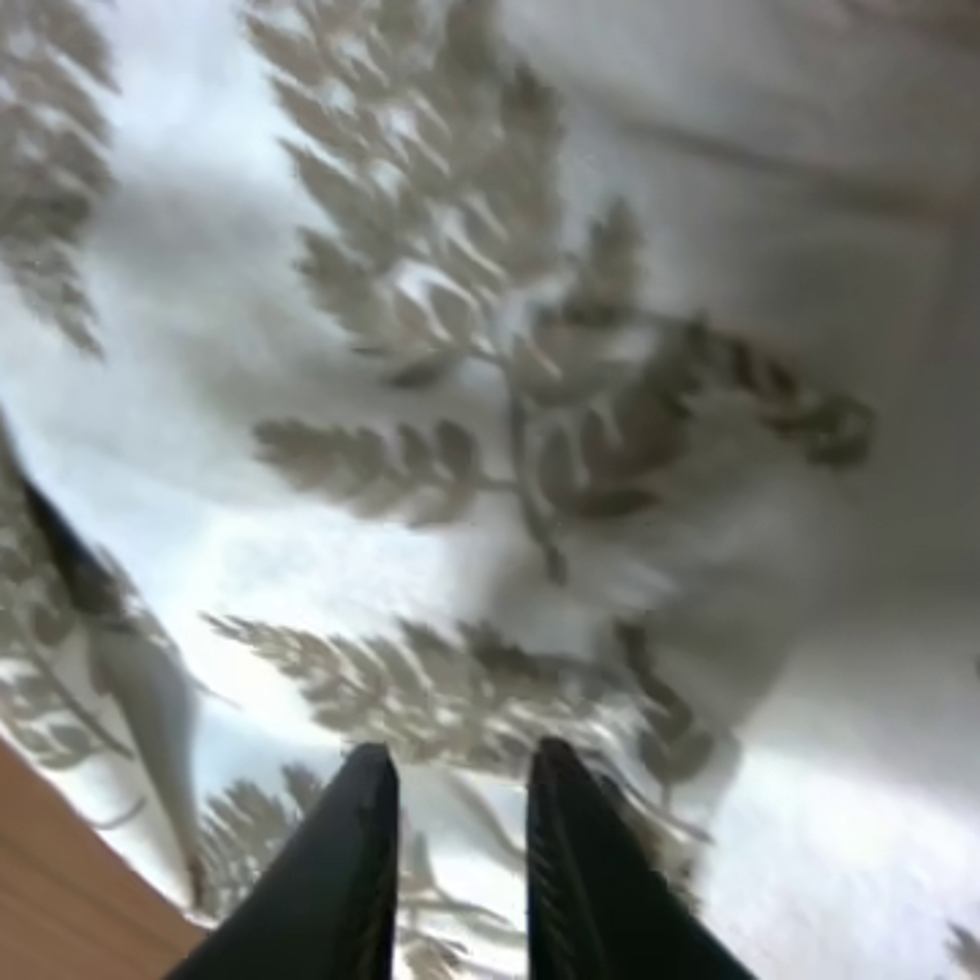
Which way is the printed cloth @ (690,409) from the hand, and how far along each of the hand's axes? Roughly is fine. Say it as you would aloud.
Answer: right three centimetres; up three centimetres; forward five centimetres
